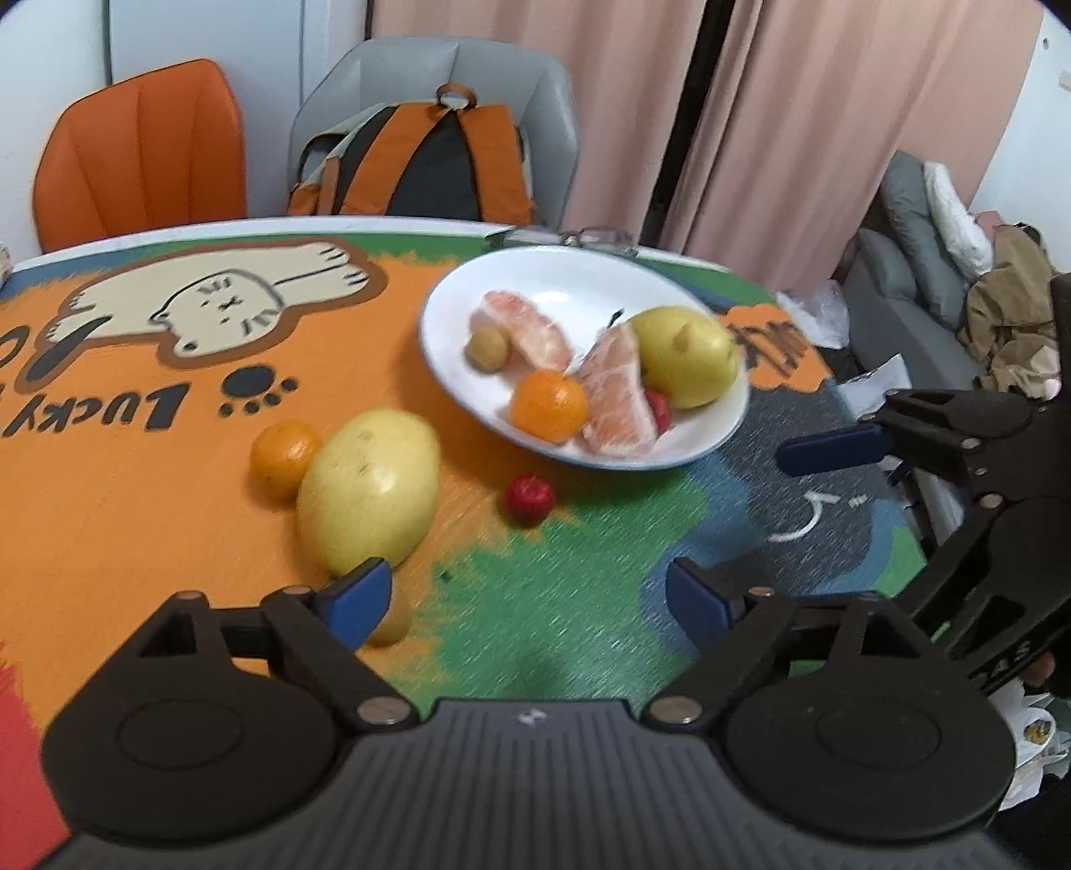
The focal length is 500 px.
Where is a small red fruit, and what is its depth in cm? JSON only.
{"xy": [529, 499], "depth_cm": 23.7}
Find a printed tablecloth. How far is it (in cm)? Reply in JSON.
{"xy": [168, 523], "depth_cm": 20.9}
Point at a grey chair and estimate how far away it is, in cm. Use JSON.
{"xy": [536, 101], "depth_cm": 63.4}
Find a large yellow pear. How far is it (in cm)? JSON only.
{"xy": [369, 489], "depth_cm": 18.3}
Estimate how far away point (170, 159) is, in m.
0.661
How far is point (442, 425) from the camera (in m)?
0.281
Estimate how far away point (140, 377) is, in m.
0.265
